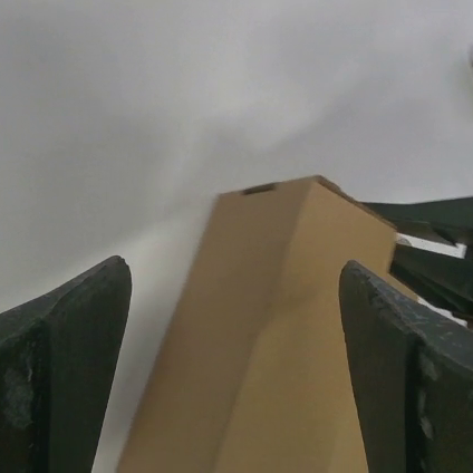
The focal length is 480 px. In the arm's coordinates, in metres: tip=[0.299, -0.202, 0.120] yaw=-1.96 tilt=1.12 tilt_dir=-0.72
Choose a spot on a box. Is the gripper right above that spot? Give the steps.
Box: at (248, 403)
Spot straight below the gripper: (115, 264)
Error right in the image ~ 0.020 m
Error up in the image ~ -0.048 m
Image right, in the arm's axes = (cos(yaw), sin(yaw)) = (cos(-1.96), sin(-1.96)) = (-0.379, -0.925)
Image up, in the arm's axes = (-sin(yaw), cos(yaw)) = (0.925, -0.379)
Move = error right * image right + error up * image up = 0.020 * (-0.379, -0.925) + (-0.048) * (0.925, -0.379) = (-0.052, 0.000) m
Target = tip + move = (0.299, -0.202) + (-0.052, 0.000) = (0.247, -0.202) m
Distance to move = sqrt((-0.052)**2 + 0.000**2) = 0.052 m
Lined up (within 0.02 m)? 0.052 >= 0.02, so no
